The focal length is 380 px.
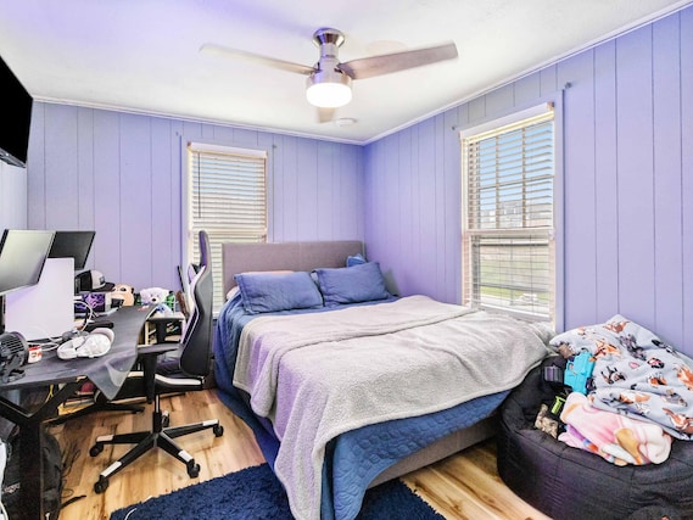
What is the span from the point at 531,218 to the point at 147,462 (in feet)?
10.00

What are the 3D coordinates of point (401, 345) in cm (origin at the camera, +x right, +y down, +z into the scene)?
(31, 49, 218)

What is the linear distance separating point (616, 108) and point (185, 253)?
11.6 feet

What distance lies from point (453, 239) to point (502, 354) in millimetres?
1399

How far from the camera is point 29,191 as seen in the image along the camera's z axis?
2.97m

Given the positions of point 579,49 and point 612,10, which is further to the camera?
point 579,49

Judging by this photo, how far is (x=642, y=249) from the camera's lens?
7.44 ft

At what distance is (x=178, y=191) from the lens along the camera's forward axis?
11.6 ft

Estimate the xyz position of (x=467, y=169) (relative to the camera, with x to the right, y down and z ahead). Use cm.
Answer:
(105, -79, 334)

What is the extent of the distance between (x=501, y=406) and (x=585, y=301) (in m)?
0.97

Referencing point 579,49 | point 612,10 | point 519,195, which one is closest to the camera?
point 612,10

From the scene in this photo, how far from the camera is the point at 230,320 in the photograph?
3.02m

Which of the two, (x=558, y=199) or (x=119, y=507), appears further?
(x=558, y=199)

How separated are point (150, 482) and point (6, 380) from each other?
100 cm

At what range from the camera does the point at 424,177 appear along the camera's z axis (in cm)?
375

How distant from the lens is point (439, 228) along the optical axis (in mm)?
3603

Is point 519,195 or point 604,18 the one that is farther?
point 519,195

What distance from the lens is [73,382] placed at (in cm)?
140

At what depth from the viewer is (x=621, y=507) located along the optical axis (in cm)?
162

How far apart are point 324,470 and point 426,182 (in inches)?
112

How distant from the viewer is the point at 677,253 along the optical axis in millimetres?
2126

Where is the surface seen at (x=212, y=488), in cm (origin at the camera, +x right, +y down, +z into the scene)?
(-69, 118, 191)

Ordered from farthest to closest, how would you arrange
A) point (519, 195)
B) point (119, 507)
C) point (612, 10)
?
1. point (519, 195)
2. point (612, 10)
3. point (119, 507)
